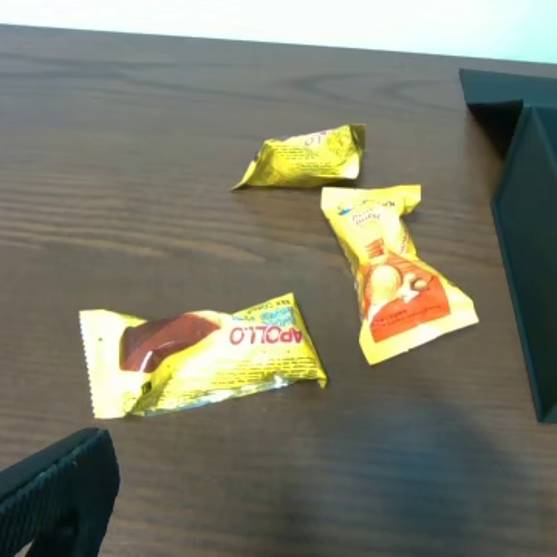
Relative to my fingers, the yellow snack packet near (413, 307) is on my right.
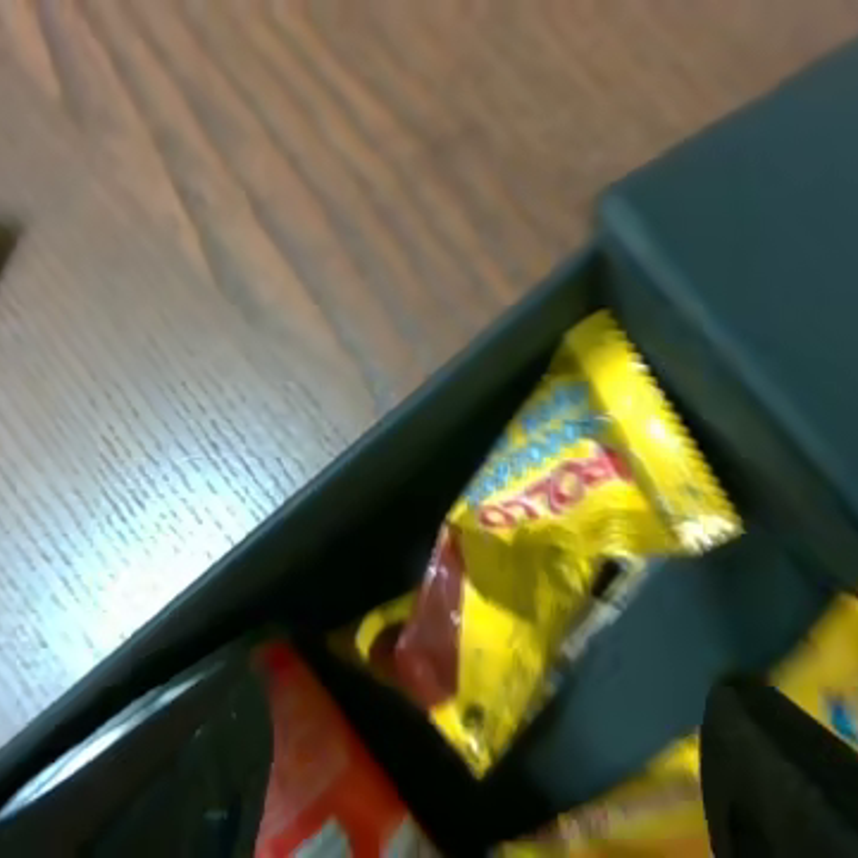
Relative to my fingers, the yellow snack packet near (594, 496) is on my right.
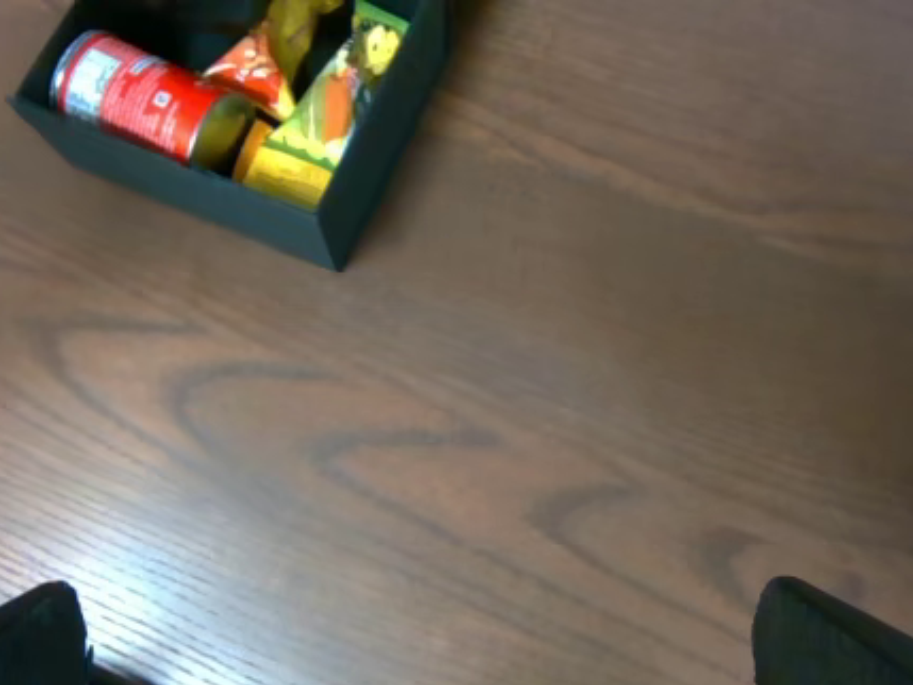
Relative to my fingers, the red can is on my left.
